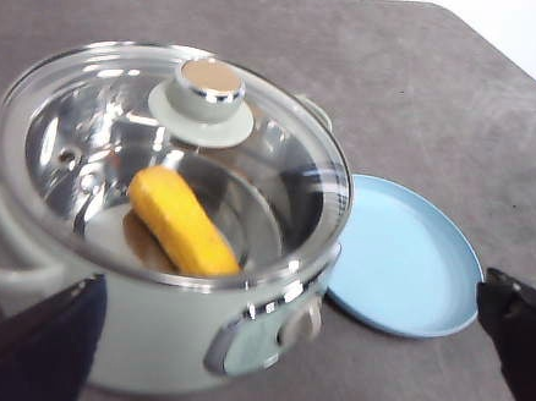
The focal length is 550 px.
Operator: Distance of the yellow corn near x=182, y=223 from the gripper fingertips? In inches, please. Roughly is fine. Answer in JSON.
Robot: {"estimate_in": 11}
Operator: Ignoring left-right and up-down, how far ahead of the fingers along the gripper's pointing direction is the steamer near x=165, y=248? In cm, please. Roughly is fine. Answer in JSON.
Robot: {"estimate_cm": 24}
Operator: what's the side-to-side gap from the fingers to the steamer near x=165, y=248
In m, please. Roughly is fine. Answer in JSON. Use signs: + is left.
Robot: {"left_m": 0.09}
